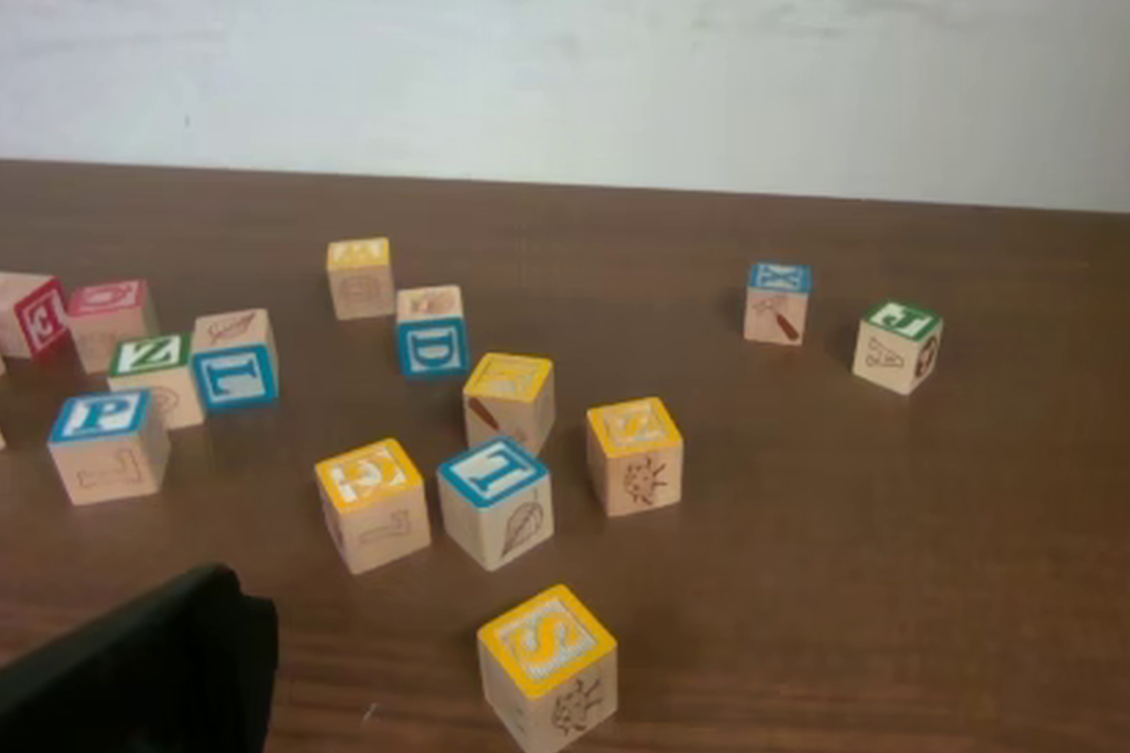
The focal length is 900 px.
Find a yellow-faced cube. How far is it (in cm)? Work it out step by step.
Location: (547, 646)
Opposite edges: (510, 611), (590, 726)
Apparent size = √((590 − 510)² + (726 − 611)²) = 140 px
Actual size ≈ 4.2 cm
Distance from the camera = focal length × actual size ÷ apparent size = 900 × 4.2 ÷ 140 = 27.0 cm
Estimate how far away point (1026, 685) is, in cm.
29.1
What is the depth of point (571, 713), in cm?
25.9
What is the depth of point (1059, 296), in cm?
52.4
